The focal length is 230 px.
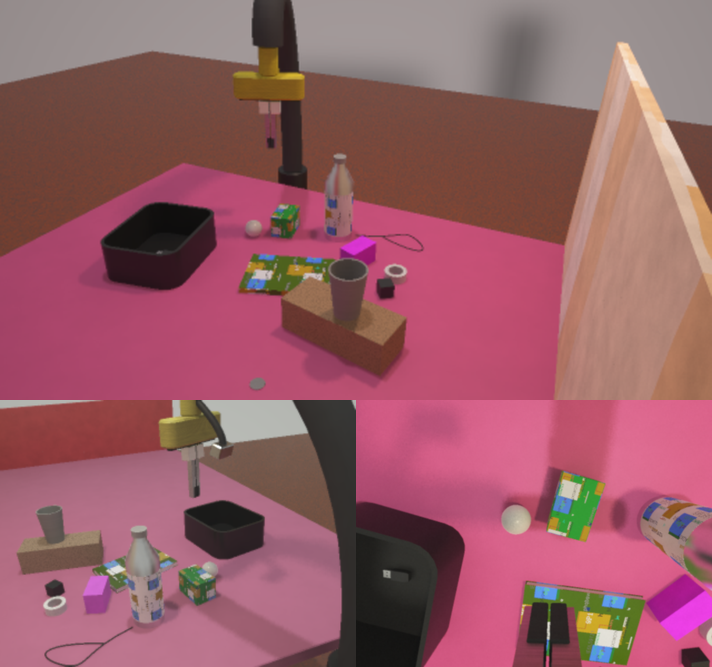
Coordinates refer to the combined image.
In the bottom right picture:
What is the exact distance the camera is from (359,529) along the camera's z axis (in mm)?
265

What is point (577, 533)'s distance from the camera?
0.273 meters

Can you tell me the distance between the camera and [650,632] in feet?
1.204

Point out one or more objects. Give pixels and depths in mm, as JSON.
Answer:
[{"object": "ball", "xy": [516, 519], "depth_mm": 291}, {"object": "bin", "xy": [378, 605], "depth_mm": 391}, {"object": "box", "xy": [574, 506], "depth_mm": 263}, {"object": "book", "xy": [594, 618], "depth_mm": 354}, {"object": "block", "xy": [682, 606], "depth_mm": 294}, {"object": "cube", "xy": [695, 662], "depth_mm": 343}]

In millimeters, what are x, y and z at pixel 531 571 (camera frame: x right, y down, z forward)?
(-2, 59, 354)

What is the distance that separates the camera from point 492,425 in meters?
0.298

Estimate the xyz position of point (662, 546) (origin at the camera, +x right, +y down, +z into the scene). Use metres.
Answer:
(0.145, 0.014, 0.242)

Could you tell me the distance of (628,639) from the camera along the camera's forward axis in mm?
360

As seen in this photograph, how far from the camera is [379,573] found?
0.374m

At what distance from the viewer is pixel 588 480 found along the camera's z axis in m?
0.253

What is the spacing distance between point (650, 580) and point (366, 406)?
461mm

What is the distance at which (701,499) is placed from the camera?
29.8 centimetres
